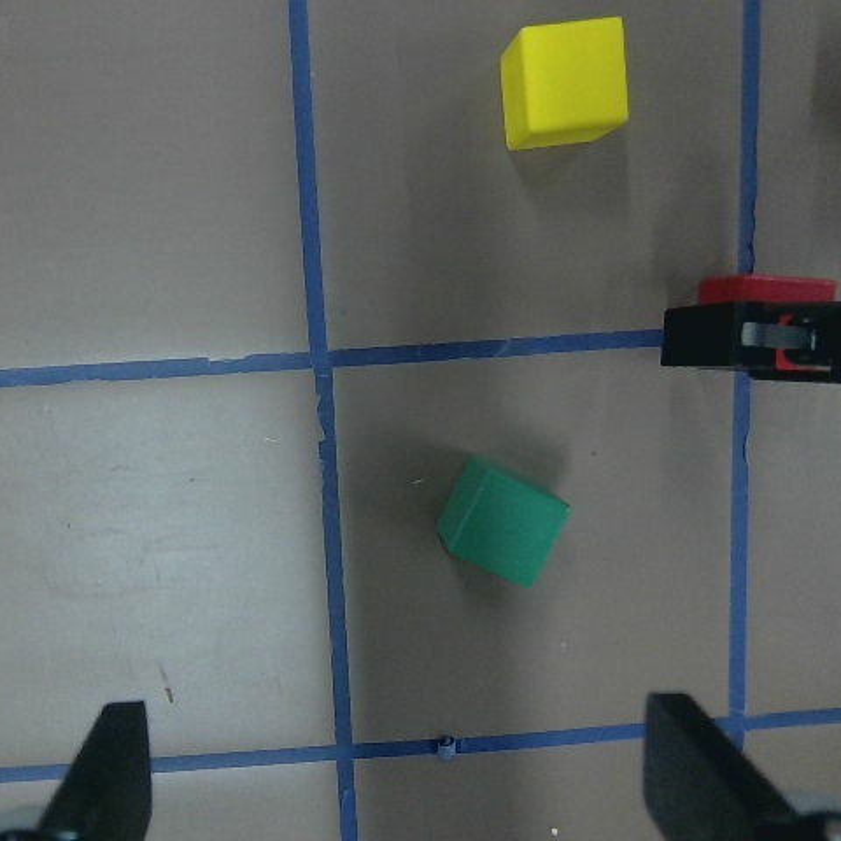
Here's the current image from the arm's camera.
From the hand's current position, the red block is to the right.
In the gripper frame, the vertical correction needed to align with the red block is 97 mm up.
The gripper's remaining advance to be level with the red block is 262 mm.
